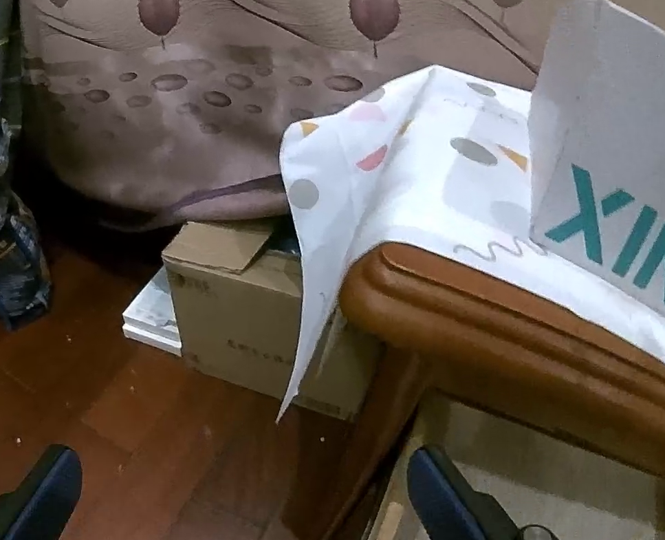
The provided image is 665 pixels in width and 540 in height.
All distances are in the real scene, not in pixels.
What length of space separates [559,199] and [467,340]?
0.253ft

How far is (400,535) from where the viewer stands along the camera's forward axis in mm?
272

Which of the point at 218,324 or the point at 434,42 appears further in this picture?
the point at 218,324

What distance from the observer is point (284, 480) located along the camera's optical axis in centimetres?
54.1

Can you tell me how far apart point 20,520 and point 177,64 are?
0.583 m

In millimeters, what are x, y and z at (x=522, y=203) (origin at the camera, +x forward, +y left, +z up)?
(208, -102, 37)

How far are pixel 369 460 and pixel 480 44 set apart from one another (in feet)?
1.487

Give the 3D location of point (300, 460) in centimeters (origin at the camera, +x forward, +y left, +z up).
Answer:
(56.9, 3.9, -27.4)

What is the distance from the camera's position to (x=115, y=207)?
677 millimetres

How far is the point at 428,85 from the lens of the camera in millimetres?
374

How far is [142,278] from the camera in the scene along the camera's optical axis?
822 millimetres

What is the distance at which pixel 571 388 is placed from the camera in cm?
14.4

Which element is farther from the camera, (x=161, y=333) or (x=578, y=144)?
(x=161, y=333)

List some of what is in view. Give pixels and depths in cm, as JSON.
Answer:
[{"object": "dark wood floor", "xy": [124, 467], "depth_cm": 50.9}]

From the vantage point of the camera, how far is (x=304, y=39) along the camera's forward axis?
0.454m

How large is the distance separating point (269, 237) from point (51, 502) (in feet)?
1.703

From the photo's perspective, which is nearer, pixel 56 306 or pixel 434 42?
pixel 434 42

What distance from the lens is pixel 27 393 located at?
56.7 cm
